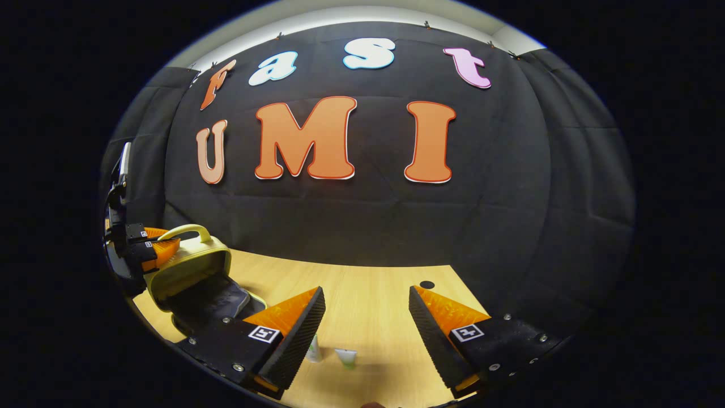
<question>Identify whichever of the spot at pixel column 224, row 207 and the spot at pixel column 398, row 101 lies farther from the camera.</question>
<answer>the spot at pixel column 224, row 207</answer>
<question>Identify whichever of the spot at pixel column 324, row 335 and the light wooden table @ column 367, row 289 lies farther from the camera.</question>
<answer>the light wooden table @ column 367, row 289</answer>
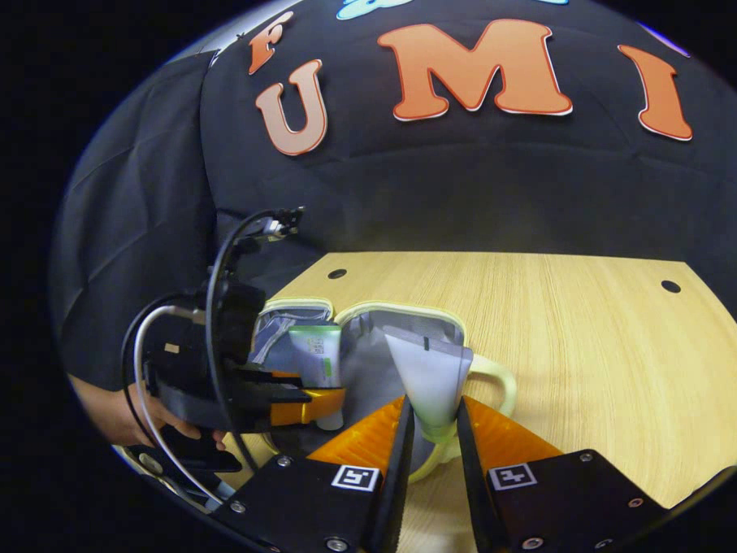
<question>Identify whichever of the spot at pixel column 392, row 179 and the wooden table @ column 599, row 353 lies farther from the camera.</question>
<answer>the spot at pixel column 392, row 179</answer>
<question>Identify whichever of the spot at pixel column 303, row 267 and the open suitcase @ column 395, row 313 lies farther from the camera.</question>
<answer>the spot at pixel column 303, row 267</answer>
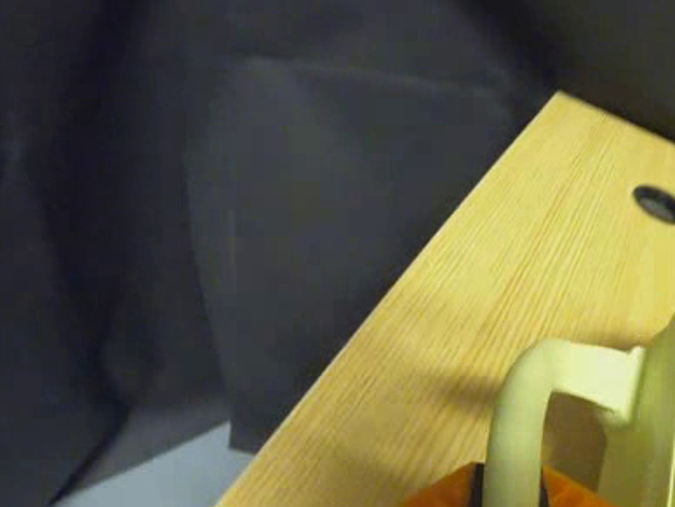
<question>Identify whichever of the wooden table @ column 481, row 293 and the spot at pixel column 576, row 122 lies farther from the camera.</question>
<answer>the spot at pixel column 576, row 122</answer>
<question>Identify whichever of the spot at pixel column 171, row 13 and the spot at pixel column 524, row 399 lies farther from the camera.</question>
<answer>the spot at pixel column 171, row 13</answer>
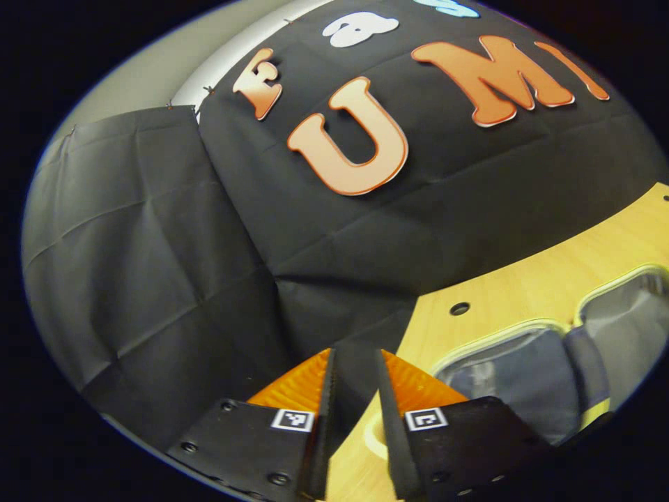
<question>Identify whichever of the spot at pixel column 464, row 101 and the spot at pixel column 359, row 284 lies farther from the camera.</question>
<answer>the spot at pixel column 359, row 284</answer>
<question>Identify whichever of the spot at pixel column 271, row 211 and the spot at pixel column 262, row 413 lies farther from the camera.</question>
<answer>the spot at pixel column 271, row 211</answer>
